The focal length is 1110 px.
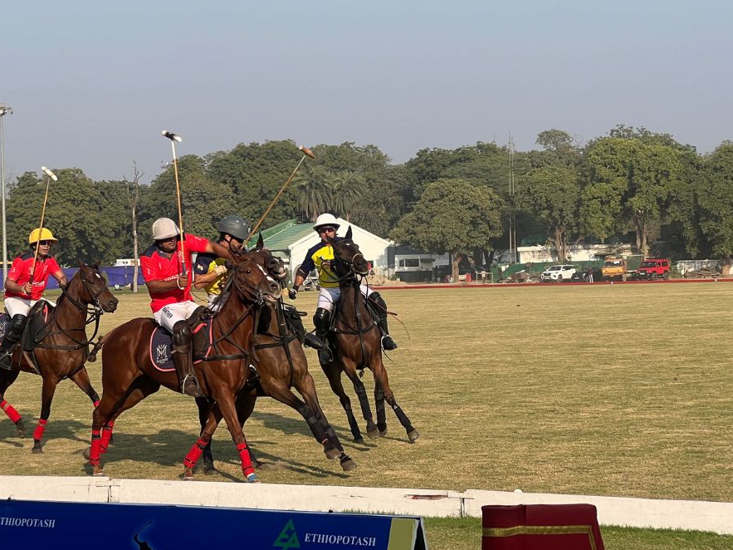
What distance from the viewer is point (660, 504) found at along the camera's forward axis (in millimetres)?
7475

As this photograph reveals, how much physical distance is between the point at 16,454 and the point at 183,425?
2.46 metres

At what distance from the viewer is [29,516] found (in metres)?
3.92

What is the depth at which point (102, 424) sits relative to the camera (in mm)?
10836

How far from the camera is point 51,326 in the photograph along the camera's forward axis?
12417 millimetres

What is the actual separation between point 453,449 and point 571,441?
4.18 feet

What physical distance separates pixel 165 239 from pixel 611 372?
1024 centimetres

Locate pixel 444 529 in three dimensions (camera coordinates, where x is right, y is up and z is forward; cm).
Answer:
(53, -174, 761)

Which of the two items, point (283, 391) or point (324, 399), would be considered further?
point (324, 399)

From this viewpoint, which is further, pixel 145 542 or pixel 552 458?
pixel 552 458

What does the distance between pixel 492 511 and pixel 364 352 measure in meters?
8.04

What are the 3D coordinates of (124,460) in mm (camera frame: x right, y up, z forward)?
(-2483, -1908, 11498)

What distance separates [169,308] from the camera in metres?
10.3

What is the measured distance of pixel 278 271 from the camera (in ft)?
31.1

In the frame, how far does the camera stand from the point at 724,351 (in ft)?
70.4

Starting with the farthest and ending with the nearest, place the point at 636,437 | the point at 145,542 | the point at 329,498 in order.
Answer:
the point at 636,437, the point at 329,498, the point at 145,542

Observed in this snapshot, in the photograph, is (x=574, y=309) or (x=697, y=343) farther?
(x=574, y=309)

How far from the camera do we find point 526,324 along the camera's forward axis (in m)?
32.0

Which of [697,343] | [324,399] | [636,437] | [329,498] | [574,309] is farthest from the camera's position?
[574,309]

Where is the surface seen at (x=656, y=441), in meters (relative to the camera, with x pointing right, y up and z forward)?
(2.97, -1.71, 11.38)

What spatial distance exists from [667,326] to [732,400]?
1492 centimetres

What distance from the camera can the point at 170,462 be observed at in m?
11.3

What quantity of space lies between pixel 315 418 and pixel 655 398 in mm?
7014
